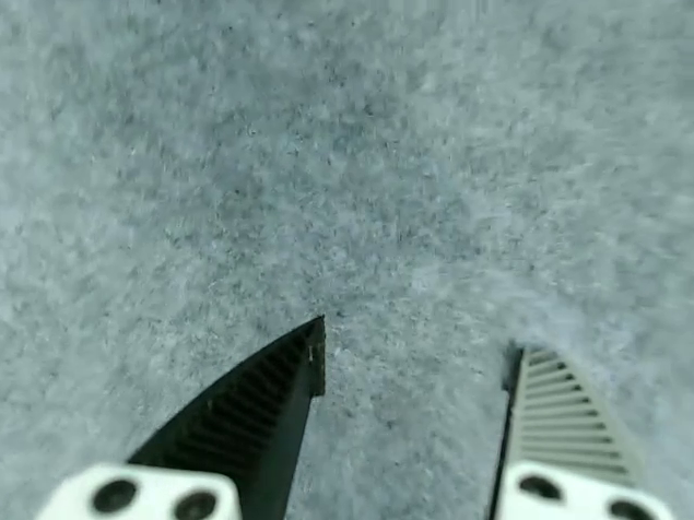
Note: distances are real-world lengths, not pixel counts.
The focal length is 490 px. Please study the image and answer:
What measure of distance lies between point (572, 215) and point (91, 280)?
156 mm

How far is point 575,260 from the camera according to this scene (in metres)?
0.145

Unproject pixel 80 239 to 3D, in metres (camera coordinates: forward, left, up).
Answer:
(0.168, 0.091, 0.007)

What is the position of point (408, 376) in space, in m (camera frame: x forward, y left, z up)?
(0.154, -0.019, -0.036)

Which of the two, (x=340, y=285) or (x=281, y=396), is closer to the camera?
(x=281, y=396)

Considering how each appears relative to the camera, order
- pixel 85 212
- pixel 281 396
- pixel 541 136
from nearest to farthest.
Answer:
pixel 281 396
pixel 541 136
pixel 85 212

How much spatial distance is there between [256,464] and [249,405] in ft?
0.050

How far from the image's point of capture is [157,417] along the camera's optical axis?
0.548 ft

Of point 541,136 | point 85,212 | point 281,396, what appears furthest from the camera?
point 85,212

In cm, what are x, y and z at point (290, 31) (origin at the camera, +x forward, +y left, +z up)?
(15.5, 1.8, 7.1)

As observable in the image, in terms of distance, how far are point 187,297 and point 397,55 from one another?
102 millimetres

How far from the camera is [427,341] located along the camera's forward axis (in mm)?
153

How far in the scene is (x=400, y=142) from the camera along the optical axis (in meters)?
0.151

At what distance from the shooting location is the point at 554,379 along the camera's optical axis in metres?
0.101

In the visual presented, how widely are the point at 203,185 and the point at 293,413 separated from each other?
0.087 m

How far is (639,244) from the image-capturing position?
14.2 cm

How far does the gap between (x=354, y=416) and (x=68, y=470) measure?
104 mm

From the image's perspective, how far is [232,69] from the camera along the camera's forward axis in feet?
0.519

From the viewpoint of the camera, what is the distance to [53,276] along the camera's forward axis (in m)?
0.170

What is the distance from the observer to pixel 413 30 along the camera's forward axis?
0.149 metres
